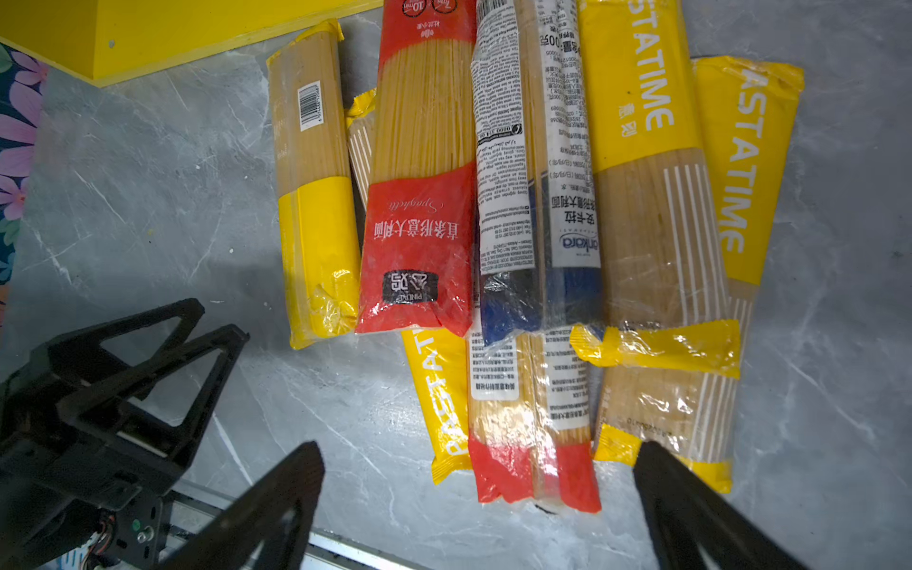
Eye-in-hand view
delta to the red-ended pack near (419, 224) (gripper frame) ... Left: 3.7 cm, up: 1.8 cm, forward: 14.9 cm.
lateral correction for the yellow PASTATIME bag near (435, 349) ... Left.
remaining end effector advance to the yellow PASTATIME bag near (435, 349) ... 13.1 cm.
